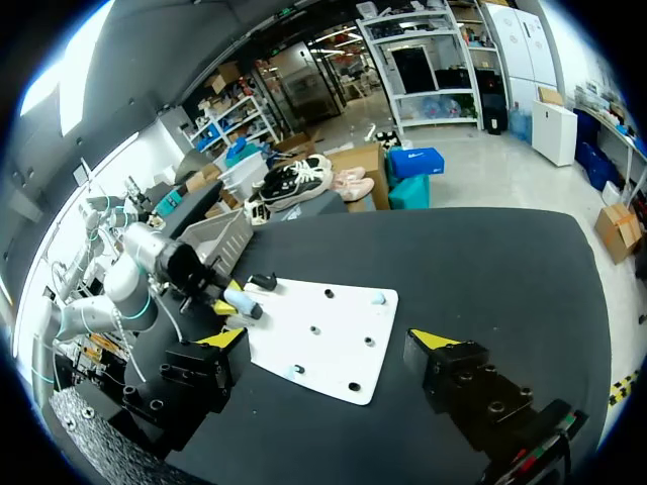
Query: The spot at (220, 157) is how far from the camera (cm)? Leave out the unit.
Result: 244.0
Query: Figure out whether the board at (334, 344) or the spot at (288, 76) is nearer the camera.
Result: board at (334, 344)
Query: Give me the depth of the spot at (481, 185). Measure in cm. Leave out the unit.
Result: 135.2
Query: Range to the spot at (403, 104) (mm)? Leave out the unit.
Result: 2301
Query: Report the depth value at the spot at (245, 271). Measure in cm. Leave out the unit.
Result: 46.8
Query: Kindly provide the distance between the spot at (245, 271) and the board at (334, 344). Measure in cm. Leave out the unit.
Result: 29.6
